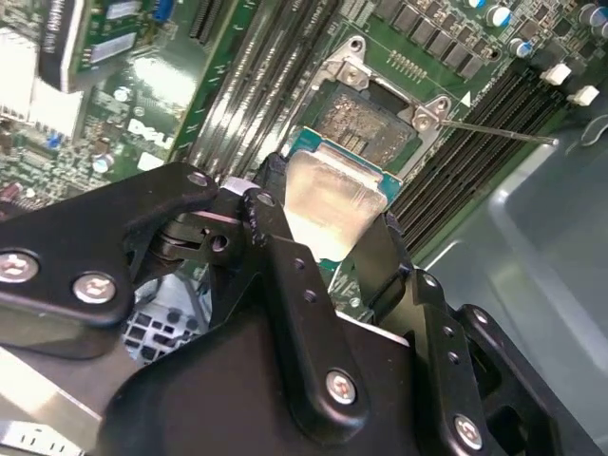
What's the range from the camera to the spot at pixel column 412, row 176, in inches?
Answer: 9 in
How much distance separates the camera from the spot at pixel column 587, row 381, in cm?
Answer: 14 cm
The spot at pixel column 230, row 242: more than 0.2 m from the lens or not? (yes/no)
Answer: no
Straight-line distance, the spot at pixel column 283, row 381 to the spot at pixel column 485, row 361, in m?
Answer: 0.06 m
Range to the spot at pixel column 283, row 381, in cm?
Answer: 7 cm
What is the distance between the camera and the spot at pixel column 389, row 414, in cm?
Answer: 7 cm
